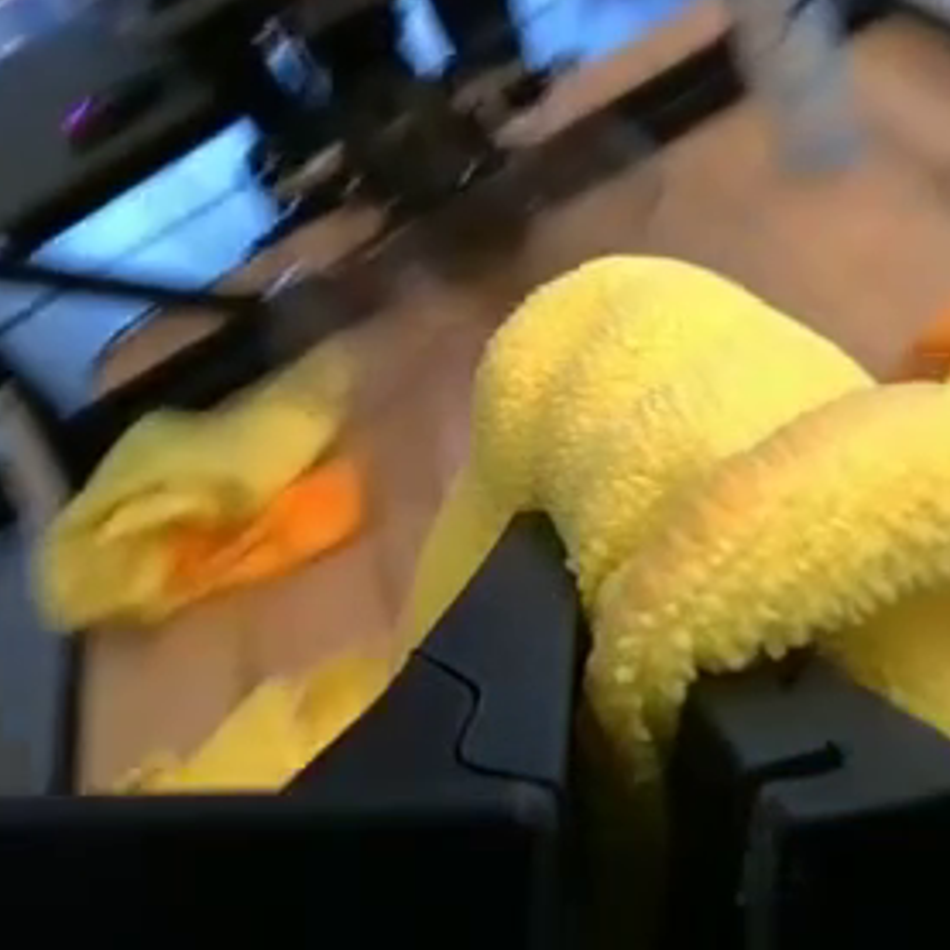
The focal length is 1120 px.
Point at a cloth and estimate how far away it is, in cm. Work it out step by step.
Pixel: (214, 502)
Endpoints: (42, 563), (332, 448)
Size in pixels = sqrt((332 - 42)^2 + (563 - 448)^2) = 312 px
Real size ≈ 20.5 cm
Depth = focal length * real size / size in pixels = 1120 * 20.5 / 312 = 73.6 cm
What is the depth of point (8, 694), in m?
0.791
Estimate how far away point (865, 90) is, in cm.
79.4
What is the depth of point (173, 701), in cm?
68.5
